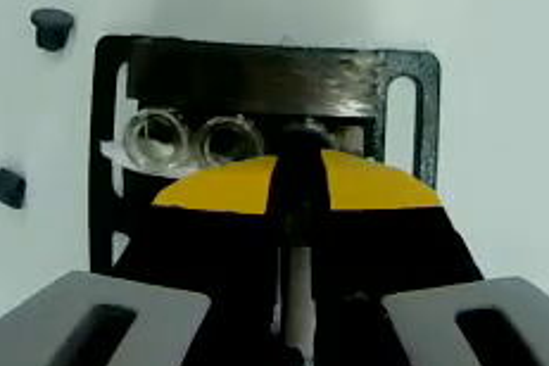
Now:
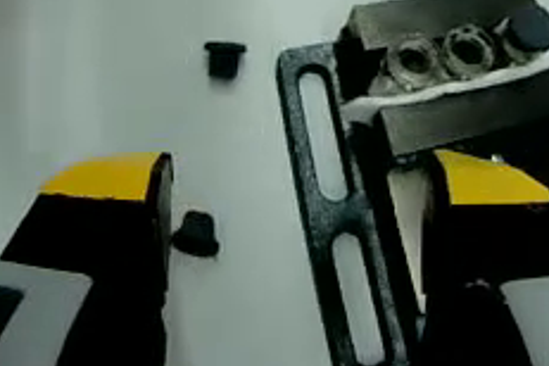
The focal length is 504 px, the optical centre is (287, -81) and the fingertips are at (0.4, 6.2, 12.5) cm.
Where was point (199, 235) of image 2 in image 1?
[9, 191]
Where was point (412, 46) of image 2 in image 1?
[163, 120]
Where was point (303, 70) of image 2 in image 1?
[121, 59]
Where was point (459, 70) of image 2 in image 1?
[208, 157]
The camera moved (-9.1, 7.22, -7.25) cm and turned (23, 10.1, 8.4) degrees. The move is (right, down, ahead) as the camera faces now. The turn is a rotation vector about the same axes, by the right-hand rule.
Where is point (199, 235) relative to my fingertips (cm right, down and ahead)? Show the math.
Same point in image 1: (9, 191)
Lens distortion: too large to triangulate
Estimated depth ≈ 15.7 cm
Right of the camera ≈ -3.2 cm
Down from the camera ≈ 11.6 cm
Offset = (right, down, depth) - fingertips = (-3.2, 11.6, 15.7) - (0.4, 6.2, 12.5) = (-3.6, 5.4, 3.2) cm
Between the fingers? no
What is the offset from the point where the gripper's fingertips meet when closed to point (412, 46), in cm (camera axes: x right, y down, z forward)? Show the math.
Same point in image 1: (163, 120)
Lens distortion: significant, but it mostly cancels in the depth
With the camera's turn undone = (163, 120) rotated by (-23, -10.1, -8.4) degrees = (66, 481)
Shift in y = 481 - 46 = 435 px
Pixels from centre = 481 - (-81) = 562 px
Depth = (focal length · move down - pixels from centre · move ahead) / shift = (504 · 7.22 - 562 · (-7.25)) / 435 = (3638.88 - (-4074.5)) / 435 = 7713.38 / 435 = 17.7 cm
Right of the camera ≈ 4.6 cm
Down from the camera ≈ 4.7 cm
Offset = (right, down, depth) - fingertips = (4.6, 4.7, 17.7) - (0.4, 6.2, 12.5) = (4.2, -1.5, 5.2) cm
Between the fingers? no
